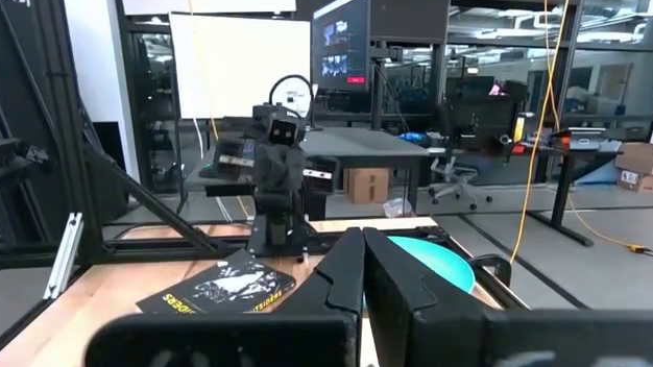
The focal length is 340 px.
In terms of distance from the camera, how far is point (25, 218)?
2151 millimetres

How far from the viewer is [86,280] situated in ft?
1.940

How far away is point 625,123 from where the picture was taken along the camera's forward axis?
384.6 centimetres

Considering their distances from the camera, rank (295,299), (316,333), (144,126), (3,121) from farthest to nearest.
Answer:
(144,126)
(3,121)
(295,299)
(316,333)

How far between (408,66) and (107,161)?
10.749 ft

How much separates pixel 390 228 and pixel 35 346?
0.635 m

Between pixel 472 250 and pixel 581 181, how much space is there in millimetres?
2446

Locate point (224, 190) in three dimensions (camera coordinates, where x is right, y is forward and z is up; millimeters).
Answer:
(-299, 1000, -20)

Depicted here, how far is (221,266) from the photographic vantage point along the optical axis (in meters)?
0.611

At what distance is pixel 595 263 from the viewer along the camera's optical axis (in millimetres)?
2177

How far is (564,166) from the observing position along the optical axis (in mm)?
2651

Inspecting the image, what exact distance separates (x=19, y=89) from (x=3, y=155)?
2.083 m

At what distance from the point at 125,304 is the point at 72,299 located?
0.091m

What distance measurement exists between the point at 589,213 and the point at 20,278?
150.81 inches

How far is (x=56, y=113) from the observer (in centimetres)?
57.1

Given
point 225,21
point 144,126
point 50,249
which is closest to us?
point 50,249

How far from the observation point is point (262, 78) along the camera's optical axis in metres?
2.740

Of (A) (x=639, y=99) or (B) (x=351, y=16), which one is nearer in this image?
(B) (x=351, y=16)

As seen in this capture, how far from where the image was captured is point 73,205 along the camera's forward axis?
61.2 centimetres

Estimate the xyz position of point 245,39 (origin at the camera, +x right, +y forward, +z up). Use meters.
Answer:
(-0.638, 2.667, 1.141)

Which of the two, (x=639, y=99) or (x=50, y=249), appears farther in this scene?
(x=639, y=99)

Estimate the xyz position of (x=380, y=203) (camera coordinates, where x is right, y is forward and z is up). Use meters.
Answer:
(0.511, 3.206, -0.193)

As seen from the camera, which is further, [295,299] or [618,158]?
[618,158]
